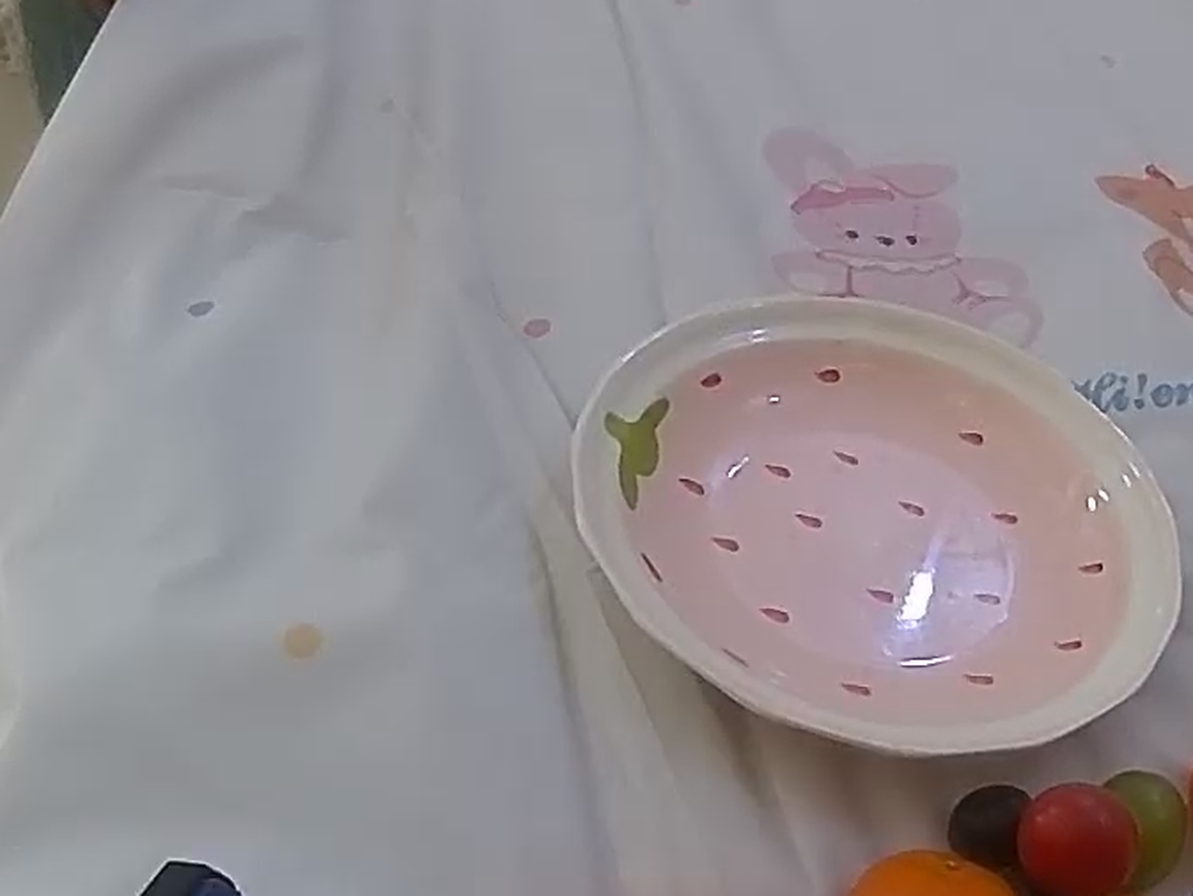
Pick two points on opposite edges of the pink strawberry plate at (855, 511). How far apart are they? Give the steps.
Real size ≈ 19.9 cm
Edge pixels: (574, 432), (1176, 614)
Size in pixels = √((1176 − 574)² + (614 − 432)²) = 629 px
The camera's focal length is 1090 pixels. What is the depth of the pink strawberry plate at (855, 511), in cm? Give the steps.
Distance = focal length × real size / size in pixels = 1090 × 19.9 / 629 = 34.5 cm
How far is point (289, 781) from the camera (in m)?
0.260
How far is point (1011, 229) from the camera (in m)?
0.481
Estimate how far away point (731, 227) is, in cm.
46.4
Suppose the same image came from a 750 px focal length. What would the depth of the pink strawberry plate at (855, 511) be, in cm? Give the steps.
Distance = focal length × real size / size in pixels = 750 × 19.9 / 629 = 23.7 cm
